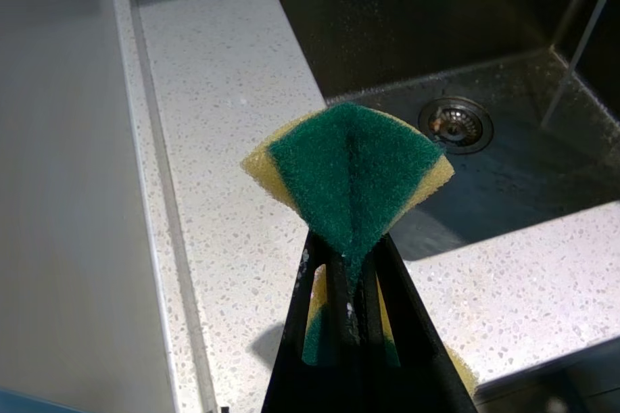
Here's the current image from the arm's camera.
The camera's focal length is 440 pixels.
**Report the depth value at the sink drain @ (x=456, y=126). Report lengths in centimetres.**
69.7 centimetres.

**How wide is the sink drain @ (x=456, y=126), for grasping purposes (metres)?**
0.118 metres.

